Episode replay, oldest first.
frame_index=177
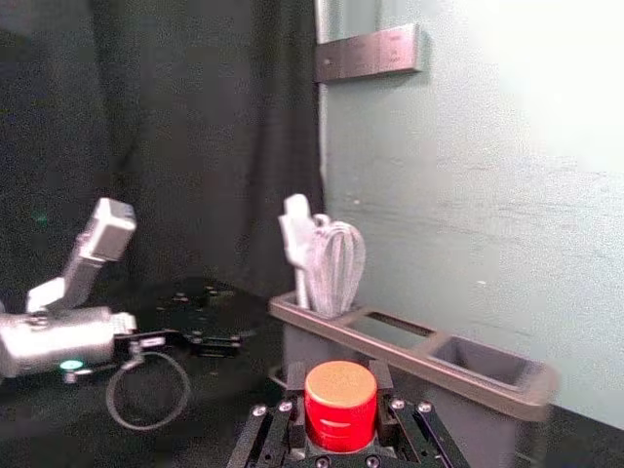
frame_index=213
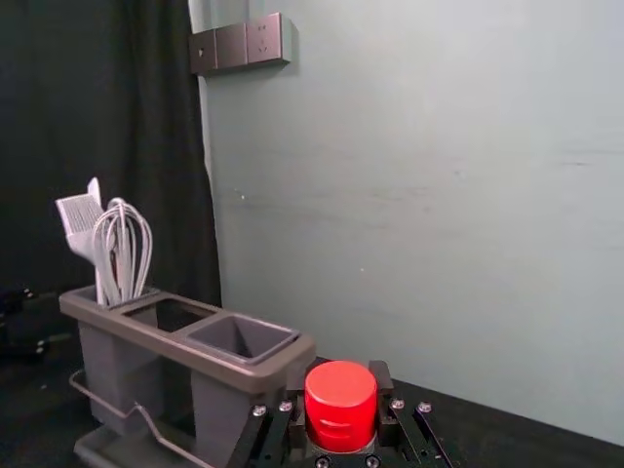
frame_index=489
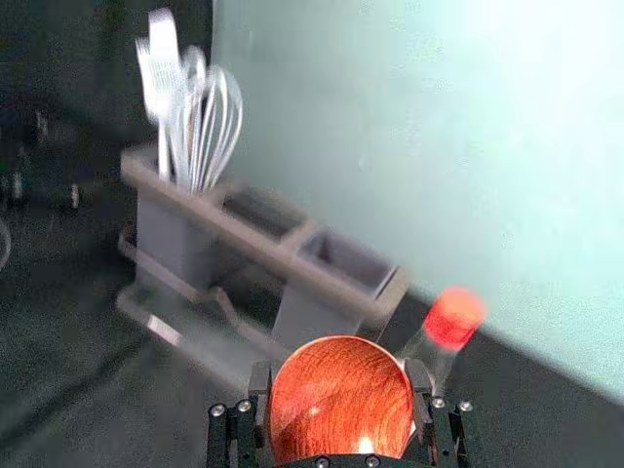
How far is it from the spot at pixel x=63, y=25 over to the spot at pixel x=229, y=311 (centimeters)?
64.6 centimeters
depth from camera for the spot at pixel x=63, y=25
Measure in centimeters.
68.1 centimeters
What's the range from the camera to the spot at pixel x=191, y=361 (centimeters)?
34.9 centimeters
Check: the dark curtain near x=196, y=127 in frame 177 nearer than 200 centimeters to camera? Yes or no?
yes
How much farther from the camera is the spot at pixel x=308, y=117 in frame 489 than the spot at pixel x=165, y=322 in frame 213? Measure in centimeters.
50.2 centimeters
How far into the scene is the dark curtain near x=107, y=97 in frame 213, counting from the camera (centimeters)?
82.1 centimeters
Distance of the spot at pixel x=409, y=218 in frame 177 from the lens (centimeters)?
88.3 centimeters
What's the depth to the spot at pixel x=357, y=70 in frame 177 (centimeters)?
86.3 centimeters
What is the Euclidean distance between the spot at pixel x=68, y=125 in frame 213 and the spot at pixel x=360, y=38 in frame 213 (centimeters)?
61.2 centimeters
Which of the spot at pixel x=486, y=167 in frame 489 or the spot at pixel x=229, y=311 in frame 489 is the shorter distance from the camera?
the spot at pixel x=229, y=311 in frame 489
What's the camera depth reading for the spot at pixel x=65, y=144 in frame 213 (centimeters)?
78.4 centimeters
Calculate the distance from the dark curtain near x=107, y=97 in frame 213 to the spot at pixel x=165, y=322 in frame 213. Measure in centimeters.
69.4 centimeters
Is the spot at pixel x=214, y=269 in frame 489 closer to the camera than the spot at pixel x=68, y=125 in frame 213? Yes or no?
yes
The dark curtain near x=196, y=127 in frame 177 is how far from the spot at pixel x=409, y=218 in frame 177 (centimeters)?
51.8 centimeters
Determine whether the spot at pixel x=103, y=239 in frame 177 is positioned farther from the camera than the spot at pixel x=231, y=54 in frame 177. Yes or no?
no
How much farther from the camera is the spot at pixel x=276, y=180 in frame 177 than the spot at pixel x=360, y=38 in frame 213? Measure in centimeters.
24.4 centimeters
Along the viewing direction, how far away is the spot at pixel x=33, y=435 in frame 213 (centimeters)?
39.3 centimeters
